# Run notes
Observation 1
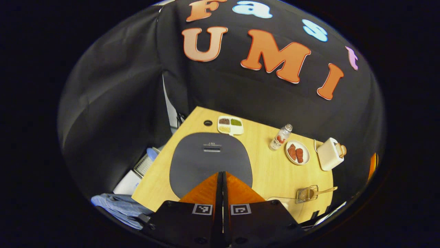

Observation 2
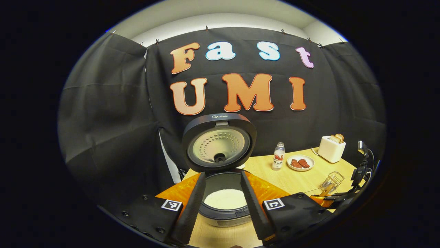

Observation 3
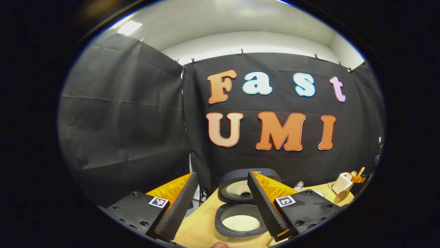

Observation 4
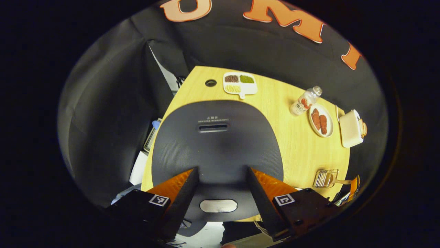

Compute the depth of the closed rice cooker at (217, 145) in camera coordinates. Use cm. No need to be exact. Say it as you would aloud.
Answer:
Twenty-two centimetres.
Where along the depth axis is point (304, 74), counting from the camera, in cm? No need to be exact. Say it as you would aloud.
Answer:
Thirty-seven centimetres.
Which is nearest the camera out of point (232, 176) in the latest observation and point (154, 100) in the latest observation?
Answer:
Point (232, 176) in the latest observation.
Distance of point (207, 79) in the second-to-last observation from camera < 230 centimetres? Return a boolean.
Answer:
True
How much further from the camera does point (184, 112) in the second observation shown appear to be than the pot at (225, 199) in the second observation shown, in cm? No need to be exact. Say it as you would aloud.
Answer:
Fifty-two centimetres.
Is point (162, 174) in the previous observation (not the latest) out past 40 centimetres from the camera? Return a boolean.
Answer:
True
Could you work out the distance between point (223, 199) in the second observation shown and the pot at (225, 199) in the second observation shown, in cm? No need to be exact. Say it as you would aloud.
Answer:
One centimetre.
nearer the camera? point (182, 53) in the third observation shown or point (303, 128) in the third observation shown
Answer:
Point (303, 128) in the third observation shown.
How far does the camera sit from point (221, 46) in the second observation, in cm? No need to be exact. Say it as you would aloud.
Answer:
Sixty-eight centimetres.
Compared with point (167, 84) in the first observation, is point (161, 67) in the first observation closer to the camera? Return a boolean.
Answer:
True
